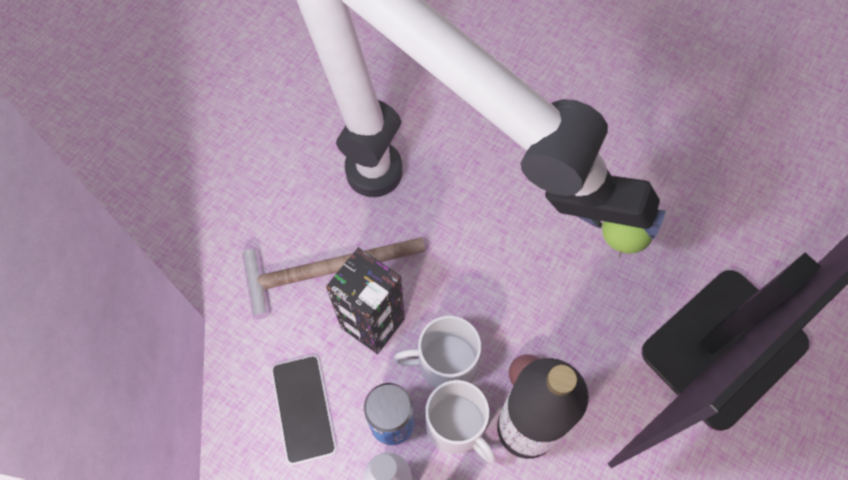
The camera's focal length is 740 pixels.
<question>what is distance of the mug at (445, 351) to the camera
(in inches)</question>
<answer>Around 44.3 in.</answer>
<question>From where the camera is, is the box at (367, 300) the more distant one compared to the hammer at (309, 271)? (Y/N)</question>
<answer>N</answer>
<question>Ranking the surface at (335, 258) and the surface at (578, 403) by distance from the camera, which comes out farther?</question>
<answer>The surface at (335, 258) is farther.</answer>
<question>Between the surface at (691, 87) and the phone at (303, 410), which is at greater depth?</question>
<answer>The more distant is the surface at (691, 87).</answer>
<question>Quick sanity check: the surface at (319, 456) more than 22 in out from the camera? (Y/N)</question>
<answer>Y</answer>
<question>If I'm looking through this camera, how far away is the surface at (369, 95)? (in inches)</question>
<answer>About 40.7 in from the camera.</answer>
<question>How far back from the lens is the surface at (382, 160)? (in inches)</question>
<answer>I'd estimate 46.2 in.</answer>
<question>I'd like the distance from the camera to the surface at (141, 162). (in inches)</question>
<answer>Somewhere near 49.8 in.</answer>
